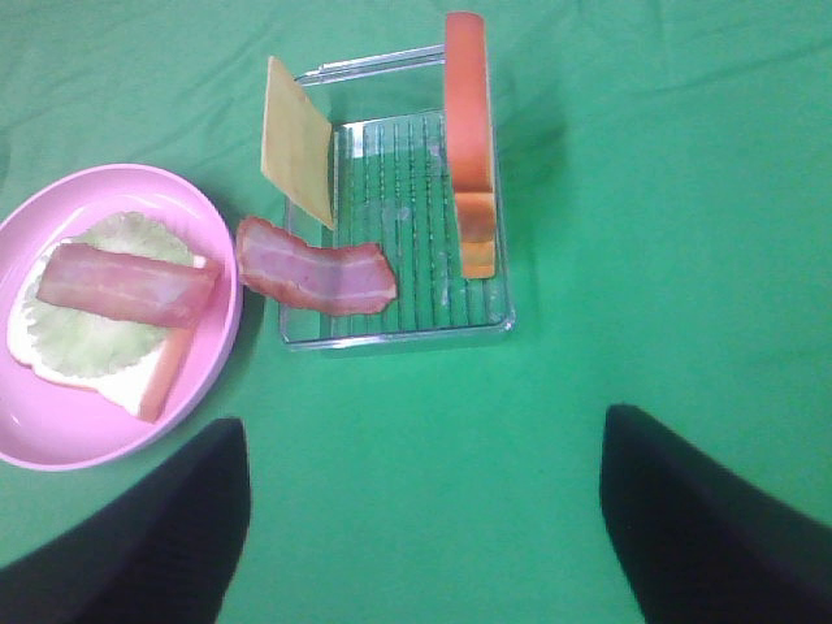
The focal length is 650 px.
> Current distance from fingertips to the bacon at (345, 280) (cm)? A rough figure will do.
31
